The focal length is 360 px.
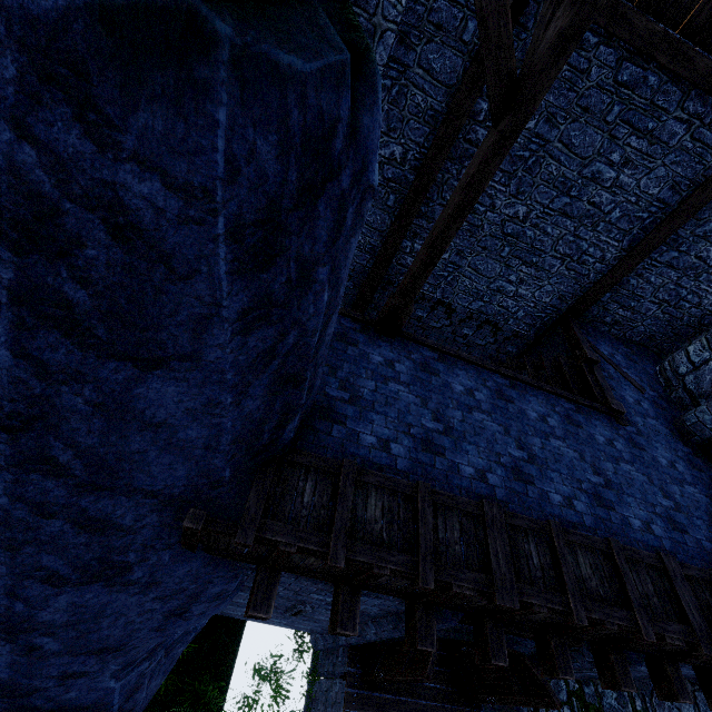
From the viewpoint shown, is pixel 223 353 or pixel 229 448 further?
pixel 229 448

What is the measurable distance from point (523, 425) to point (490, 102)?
4.68 m

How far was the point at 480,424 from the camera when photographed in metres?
5.65

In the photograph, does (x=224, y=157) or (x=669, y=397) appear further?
(x=669, y=397)

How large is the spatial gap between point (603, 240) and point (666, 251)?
1.46 meters

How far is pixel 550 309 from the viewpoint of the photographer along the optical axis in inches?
374

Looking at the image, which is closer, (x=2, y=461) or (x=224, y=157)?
(x=224, y=157)

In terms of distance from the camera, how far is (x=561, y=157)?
7.00m

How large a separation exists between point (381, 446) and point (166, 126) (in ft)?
12.9

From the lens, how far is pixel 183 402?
2.95 m

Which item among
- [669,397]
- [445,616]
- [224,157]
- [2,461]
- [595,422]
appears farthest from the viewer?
[669,397]

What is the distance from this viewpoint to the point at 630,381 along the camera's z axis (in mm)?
8383

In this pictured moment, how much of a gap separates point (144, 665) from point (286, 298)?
5.91 metres

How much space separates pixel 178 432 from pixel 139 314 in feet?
3.72

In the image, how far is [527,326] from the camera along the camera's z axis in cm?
997

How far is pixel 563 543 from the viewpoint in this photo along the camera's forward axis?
4676 mm

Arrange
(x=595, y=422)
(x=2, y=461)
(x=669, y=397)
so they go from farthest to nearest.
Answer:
1. (x=669, y=397)
2. (x=595, y=422)
3. (x=2, y=461)

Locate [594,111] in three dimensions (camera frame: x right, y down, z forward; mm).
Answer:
(4315, -4416, 6438)

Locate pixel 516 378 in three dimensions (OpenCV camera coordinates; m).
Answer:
(3.03, 0.43, 6.71)

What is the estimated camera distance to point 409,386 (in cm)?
562

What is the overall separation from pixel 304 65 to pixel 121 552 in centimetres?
450

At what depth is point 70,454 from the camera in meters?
2.81

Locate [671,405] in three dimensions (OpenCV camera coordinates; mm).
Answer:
(7461, 1171, 8422)
